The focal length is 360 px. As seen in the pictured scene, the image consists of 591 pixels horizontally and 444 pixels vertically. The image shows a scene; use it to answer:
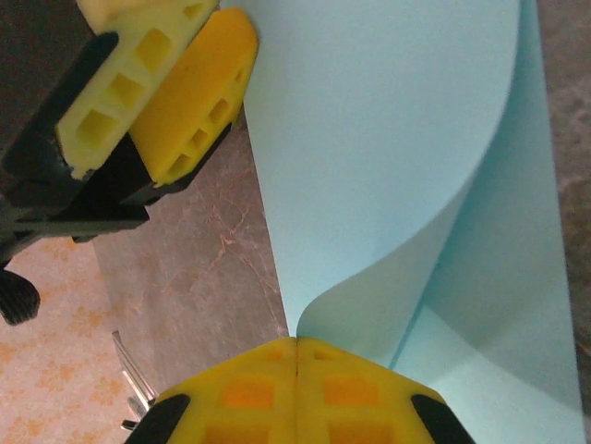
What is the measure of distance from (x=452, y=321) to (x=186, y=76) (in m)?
0.11

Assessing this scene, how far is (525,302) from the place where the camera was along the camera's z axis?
7.7 centimetres

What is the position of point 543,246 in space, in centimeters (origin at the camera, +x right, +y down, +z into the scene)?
(4.9, 0.5, 7.1)

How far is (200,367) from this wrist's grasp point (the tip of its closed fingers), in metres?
0.21

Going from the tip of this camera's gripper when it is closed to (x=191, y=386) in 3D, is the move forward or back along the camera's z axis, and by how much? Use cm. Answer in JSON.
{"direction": "back", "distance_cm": 2.7}

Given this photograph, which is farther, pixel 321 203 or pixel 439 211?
pixel 321 203

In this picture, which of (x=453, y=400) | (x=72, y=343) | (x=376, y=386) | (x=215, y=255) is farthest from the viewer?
(x=72, y=343)

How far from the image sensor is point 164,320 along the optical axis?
32.3 cm

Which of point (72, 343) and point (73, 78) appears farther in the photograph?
point (72, 343)

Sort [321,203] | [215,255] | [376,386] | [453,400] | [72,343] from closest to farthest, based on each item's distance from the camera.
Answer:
[376,386], [453,400], [321,203], [215,255], [72,343]

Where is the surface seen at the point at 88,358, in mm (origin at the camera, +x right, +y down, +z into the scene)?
(-361, 238, 611)

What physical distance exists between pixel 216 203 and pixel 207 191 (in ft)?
0.03

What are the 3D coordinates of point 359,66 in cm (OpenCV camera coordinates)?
(1.6, -4.0, 9.3)

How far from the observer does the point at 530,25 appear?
6.4 cm

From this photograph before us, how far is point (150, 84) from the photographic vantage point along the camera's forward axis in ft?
0.30

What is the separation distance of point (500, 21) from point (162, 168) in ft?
0.34

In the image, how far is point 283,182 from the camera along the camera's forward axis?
13.2 cm

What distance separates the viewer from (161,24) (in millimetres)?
83

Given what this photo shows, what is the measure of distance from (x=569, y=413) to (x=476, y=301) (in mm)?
28

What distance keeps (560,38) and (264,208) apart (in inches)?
4.21

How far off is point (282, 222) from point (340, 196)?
0.03 meters

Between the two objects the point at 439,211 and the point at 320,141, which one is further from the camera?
the point at 320,141

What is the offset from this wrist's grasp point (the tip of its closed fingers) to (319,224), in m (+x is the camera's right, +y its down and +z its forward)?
(0.006, -0.033, 0.028)

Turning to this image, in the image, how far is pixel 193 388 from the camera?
0.214 feet

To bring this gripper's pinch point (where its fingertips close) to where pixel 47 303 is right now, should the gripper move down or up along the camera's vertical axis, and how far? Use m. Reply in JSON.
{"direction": "down", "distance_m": 0.099}

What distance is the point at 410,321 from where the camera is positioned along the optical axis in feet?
0.34

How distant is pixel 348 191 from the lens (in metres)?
0.11
